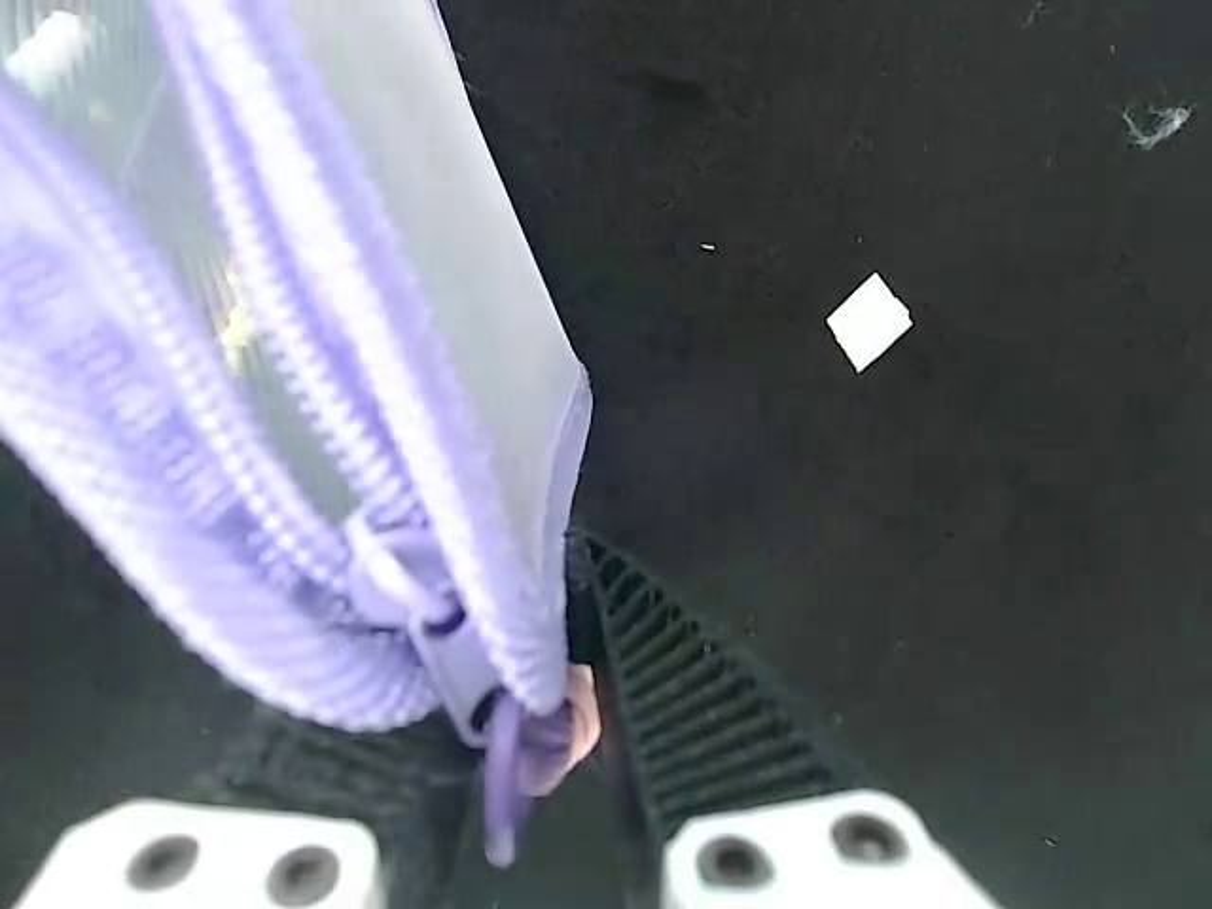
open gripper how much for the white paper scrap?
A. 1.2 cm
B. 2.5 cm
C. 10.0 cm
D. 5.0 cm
B
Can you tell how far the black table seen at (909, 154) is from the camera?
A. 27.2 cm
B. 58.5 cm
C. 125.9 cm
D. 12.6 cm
A
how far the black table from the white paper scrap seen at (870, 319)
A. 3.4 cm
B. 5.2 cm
B
